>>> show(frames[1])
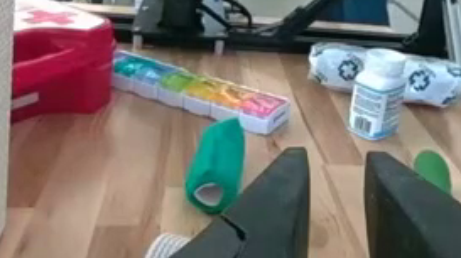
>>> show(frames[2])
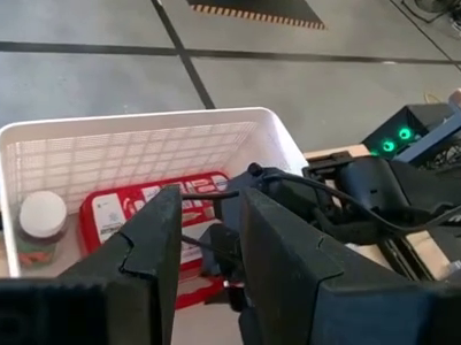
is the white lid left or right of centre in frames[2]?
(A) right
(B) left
B
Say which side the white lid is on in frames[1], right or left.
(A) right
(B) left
A
